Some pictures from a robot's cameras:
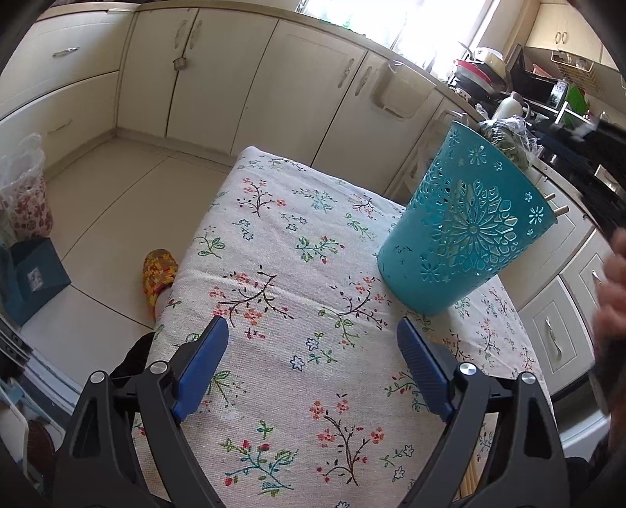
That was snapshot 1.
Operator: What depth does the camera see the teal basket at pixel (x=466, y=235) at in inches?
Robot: Close to 6.1 in.
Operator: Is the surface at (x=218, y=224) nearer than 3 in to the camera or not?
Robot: no
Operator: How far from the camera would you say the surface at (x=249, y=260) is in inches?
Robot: Looks like 6.9 in.
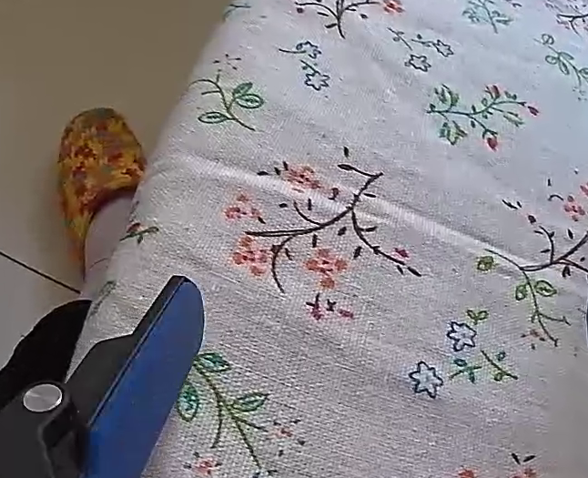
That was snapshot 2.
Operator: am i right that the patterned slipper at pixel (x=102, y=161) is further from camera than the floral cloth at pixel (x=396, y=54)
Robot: yes
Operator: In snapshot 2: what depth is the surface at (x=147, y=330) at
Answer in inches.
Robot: The depth is 4.0 in.
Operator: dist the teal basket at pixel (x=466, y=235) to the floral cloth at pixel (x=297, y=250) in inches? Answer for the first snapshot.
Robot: Close to 5.4 in.
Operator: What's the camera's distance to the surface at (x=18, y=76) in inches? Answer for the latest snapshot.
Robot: 27.4 in or so.
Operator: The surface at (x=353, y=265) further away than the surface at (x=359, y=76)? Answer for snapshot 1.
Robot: no
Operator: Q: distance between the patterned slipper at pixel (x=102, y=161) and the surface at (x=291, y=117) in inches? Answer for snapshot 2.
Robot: roughly 17.3 in
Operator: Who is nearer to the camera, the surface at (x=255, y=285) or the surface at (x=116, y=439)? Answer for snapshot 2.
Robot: Closer: the surface at (x=116, y=439)
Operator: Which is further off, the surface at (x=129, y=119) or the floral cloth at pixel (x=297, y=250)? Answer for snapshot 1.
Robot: Looks like the surface at (x=129, y=119).
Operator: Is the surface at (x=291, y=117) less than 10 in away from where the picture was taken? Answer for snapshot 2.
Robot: yes
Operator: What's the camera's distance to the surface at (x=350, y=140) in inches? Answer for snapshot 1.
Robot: I'd estimate 36.8 in.
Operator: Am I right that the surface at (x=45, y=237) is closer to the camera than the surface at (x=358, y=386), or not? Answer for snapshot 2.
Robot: no
